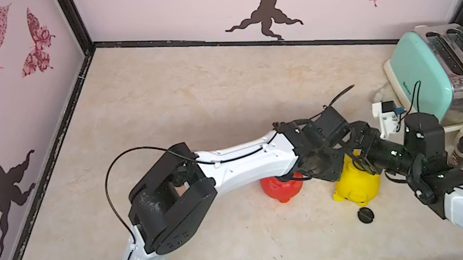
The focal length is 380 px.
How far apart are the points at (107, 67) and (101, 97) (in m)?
0.130
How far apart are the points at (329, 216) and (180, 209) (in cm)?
49.8
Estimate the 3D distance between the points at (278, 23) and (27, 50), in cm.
71.5
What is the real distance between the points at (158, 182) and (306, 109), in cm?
63.0
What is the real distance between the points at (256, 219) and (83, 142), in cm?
50.2
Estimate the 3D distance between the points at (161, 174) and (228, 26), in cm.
79.2
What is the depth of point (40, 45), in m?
1.010
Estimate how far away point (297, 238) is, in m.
0.848
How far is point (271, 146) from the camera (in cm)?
60.3
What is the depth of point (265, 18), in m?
1.219
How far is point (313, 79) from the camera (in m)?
1.149
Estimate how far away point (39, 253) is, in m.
0.830
